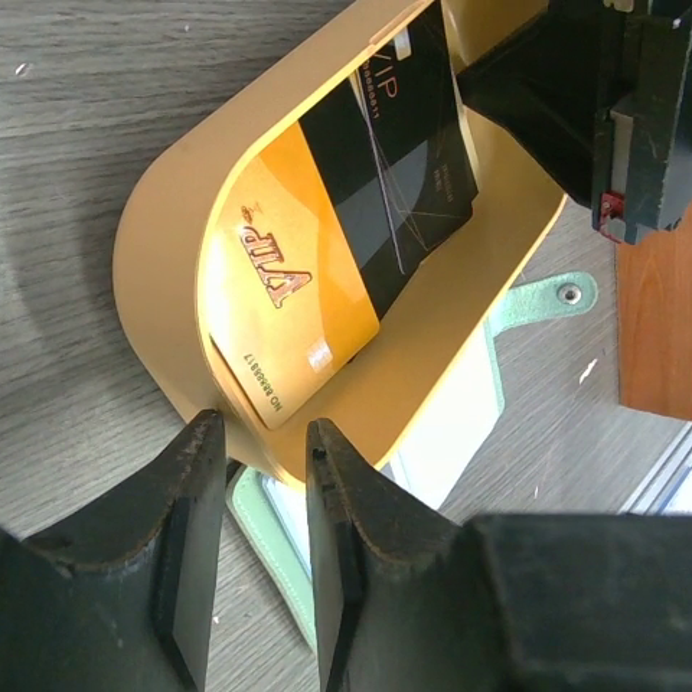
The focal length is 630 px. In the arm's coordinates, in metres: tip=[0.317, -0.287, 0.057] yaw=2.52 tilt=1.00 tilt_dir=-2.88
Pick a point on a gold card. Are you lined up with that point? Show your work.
Gold card: pixel (291, 323)
Spot straight below the gripper: (262, 424)
Error right in the image ~ 0.037 m
Error up in the image ~ 0.019 m
Image right, in the arm's axes = (cos(yaw), sin(yaw)) = (cos(2.52), sin(2.52)) = (-0.813, 0.582)
Image up, in the arm's axes = (-sin(yaw), cos(yaw)) = (-0.582, -0.813)
Move = error right * image right + error up * image up = 0.037 * (-0.813, 0.582) + 0.019 * (-0.582, -0.813) = (-0.041, 0.006) m
New position = tip + move = (0.317, -0.287) + (-0.041, 0.006) = (0.276, -0.281) m
Distance to move = sqrt((-0.041)**2 + 0.006**2) = 0.041 m
Lined up (within 0.02 m)? 0.041 >= 0.02, so no
